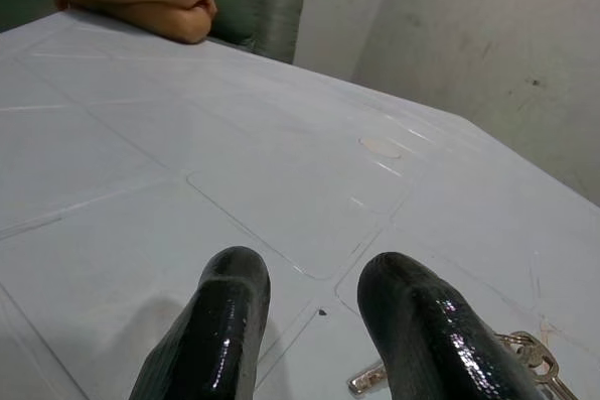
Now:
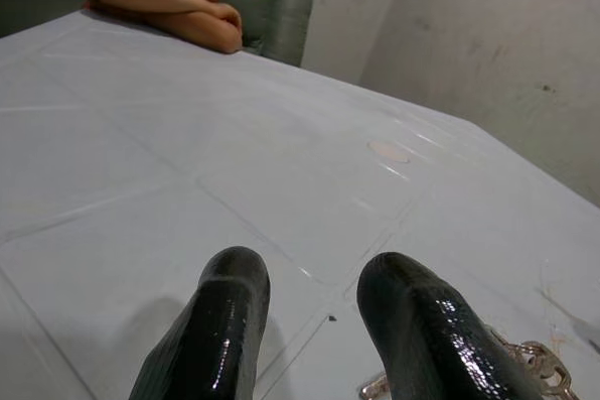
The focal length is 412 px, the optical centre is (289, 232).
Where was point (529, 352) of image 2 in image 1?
[517, 342]
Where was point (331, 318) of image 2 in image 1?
[321, 313]
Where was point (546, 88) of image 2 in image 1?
[535, 82]
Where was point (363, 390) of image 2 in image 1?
[353, 382]
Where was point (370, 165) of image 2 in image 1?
[362, 161]
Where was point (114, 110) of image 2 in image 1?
[103, 109]
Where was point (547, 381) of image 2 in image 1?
[535, 370]
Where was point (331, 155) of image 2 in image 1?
[322, 152]
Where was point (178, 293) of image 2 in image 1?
[167, 290]
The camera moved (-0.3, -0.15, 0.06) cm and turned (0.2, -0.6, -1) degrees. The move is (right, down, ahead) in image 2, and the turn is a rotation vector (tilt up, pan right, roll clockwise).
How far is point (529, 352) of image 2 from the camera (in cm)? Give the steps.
Match in image 1: (517, 342)
Lens distortion: small
With the camera's turn undone = (517, 342) rotated by (-0.2, 0.6, 1) degrees = (521, 348)
Parallax in x = 521 - 529 = -8 px, too small to triangulate
Depth ≈ 20.2 cm
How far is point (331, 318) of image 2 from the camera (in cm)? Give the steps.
Match in image 1: (321, 313)
Lens distortion: small
With the camera's turn undone = (321, 313) rotated by (-0.2, 0.6, 1) degrees = (324, 315)
Parallax in x = 324 - 331 = -7 px, too small to triangulate
Depth ≈ 17.7 cm
